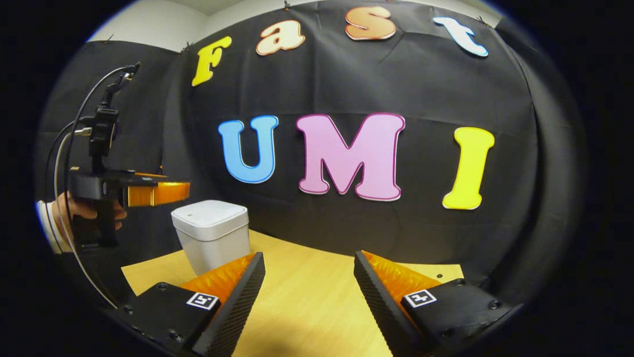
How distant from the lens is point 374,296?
0.09 m

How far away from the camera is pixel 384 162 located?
0.58m

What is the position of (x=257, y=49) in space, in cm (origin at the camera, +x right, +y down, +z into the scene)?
(-25.8, -65.7, 61.7)

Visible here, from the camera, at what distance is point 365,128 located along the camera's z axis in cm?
57.0

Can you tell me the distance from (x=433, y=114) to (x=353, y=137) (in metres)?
0.29

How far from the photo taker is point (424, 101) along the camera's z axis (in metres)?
0.49

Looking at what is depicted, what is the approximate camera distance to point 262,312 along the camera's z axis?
0.41m

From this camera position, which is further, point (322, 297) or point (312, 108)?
point (312, 108)

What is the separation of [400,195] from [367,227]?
188 millimetres

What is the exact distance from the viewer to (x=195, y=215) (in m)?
0.45

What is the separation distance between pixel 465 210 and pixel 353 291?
20.24 inches

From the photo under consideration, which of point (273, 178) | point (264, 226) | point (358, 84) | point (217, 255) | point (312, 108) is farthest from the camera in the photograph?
point (264, 226)

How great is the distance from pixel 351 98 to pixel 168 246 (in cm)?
123.8

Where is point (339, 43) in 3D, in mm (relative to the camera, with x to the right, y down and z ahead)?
(93, -582, 530)

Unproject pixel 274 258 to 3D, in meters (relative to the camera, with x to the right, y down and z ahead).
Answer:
(-0.180, 0.391, 0.723)

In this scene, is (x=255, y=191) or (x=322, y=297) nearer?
(x=322, y=297)

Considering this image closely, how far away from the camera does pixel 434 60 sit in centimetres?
43.9

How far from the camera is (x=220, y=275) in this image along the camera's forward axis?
97mm

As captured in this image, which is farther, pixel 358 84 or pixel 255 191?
pixel 255 191

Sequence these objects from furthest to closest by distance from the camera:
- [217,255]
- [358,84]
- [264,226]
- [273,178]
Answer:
[264,226] → [273,178] → [358,84] → [217,255]

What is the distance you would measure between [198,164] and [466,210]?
124.9 centimetres

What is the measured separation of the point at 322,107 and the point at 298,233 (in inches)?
23.57

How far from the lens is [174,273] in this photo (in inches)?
19.26
